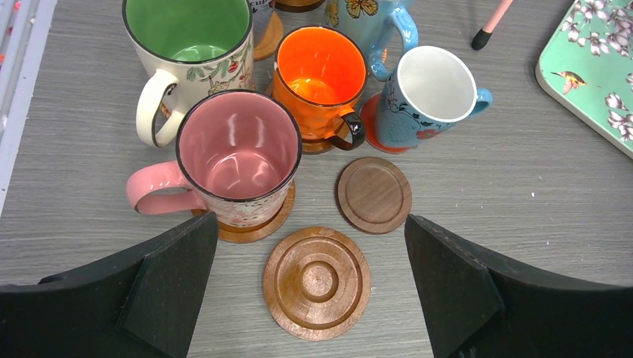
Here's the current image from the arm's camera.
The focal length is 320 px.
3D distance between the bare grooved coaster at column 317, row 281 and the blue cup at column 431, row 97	22.8 cm.
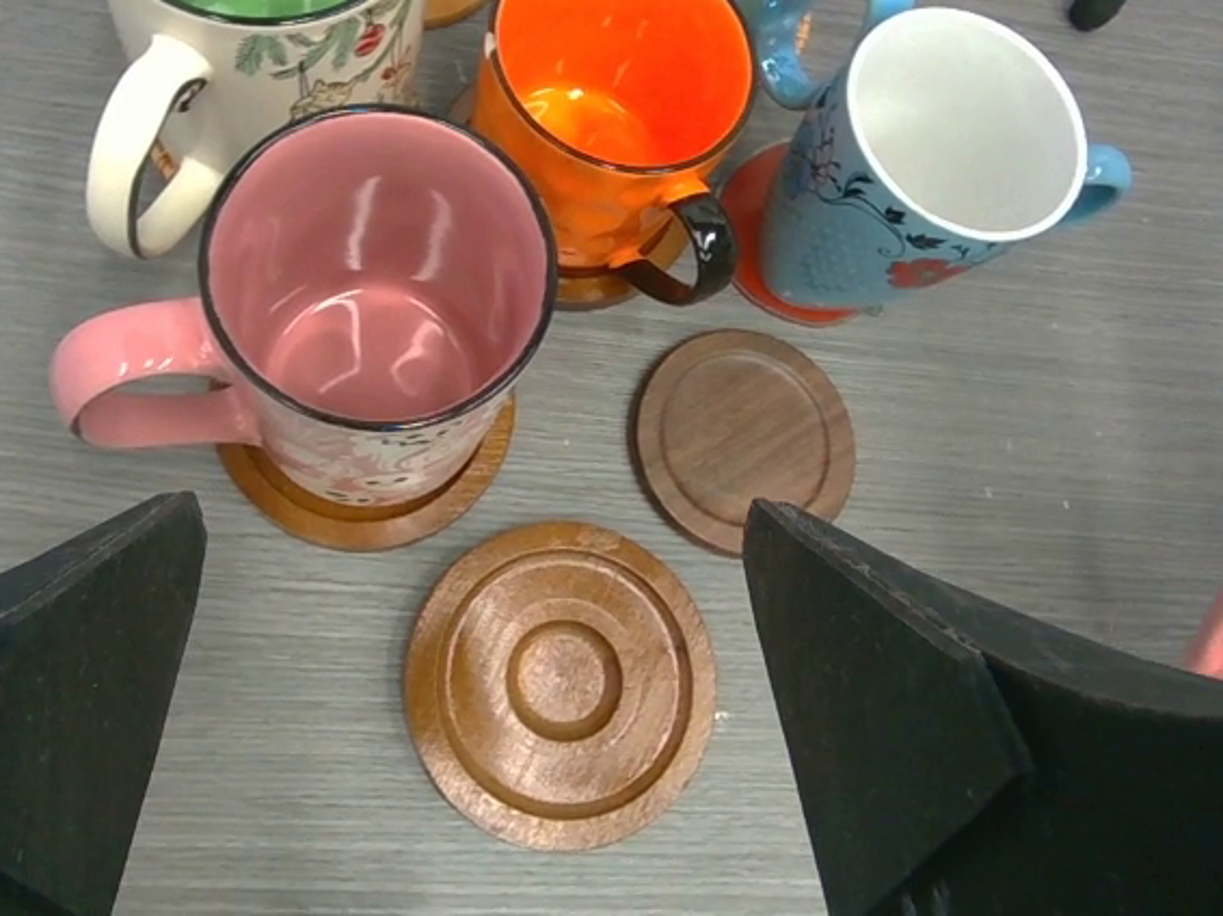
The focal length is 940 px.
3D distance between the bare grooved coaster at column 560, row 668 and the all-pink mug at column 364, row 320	13.9 cm.
